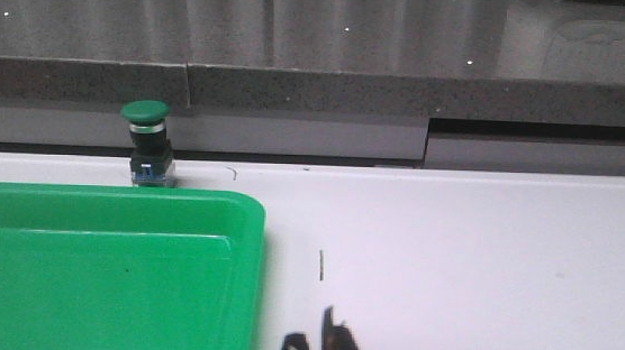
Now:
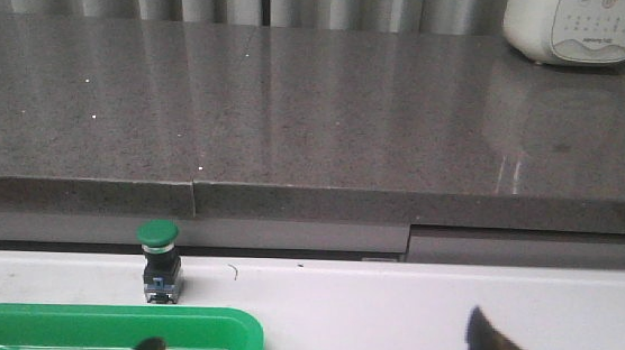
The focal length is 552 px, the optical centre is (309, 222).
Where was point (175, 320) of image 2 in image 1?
[165, 199]
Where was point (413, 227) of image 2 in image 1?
[431, 124]
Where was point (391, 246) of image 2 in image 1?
[407, 152]
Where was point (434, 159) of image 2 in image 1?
[454, 56]
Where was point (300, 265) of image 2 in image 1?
[307, 169]
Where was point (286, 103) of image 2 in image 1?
[290, 15]
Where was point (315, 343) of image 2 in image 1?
[323, 233]
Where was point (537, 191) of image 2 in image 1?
[572, 79]
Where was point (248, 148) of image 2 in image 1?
[249, 44]
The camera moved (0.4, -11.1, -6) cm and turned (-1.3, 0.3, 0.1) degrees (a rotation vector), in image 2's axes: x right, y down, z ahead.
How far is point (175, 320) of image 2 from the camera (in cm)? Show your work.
In image 1: (165, 199)
Lens distortion: small
Without the rotation = (165, 199) rotated by (1.3, -0.3, -0.1) degrees = (162, 187)
Parallax in y = 187 - 320 = -133 px
Pixels from centre = 187 - 222 = -35 px
Depth = (focal length * move down - pixels from centre * move ahead) / parallax = (552 * (-11.1) - (-35) * (-6)) / (-133) = (-6127.2 - 210) / (-133) = -6337.2 / (-133) = 47.6 cm
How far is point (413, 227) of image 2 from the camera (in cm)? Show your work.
In image 1: (431, 124)
Lens distortion: small
Without the rotation = (431, 124) rotated by (1.3, -0.3, -0.1) degrees = (428, 111)
Parallax in y = 111 - 227 = -116 px
Pixels from centre = 111 - 222 = -111 px
Depth = (focal length * move down - pixels from centre * move ahead) / parallax = (552 * (-11.1) - (-111) * (-6)) / (-116) = (-6127.2 - 666) / (-116) = -6793.2 / (-116) = 58.6 cm
